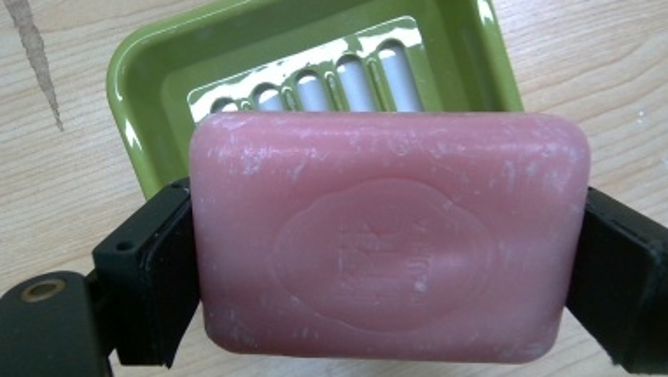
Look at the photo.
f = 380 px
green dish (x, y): (139, 75)
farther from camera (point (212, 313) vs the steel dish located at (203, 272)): not in view
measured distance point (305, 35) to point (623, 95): 13 cm
